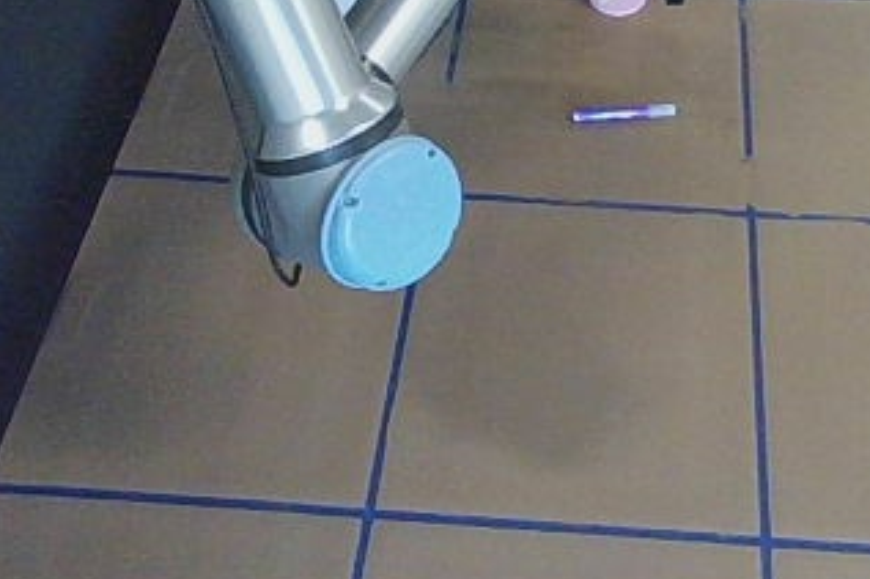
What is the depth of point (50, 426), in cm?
107.8
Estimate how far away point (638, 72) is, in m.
1.373
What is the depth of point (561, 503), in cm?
102.8
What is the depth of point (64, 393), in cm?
109.7
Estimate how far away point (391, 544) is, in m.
1.006
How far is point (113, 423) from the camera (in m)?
1.081
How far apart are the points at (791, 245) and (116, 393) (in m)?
0.784
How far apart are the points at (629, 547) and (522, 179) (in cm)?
47.5
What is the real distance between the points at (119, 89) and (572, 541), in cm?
96.3
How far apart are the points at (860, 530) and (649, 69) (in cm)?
65.9
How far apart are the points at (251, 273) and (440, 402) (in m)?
0.287
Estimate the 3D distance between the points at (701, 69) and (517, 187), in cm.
31.6
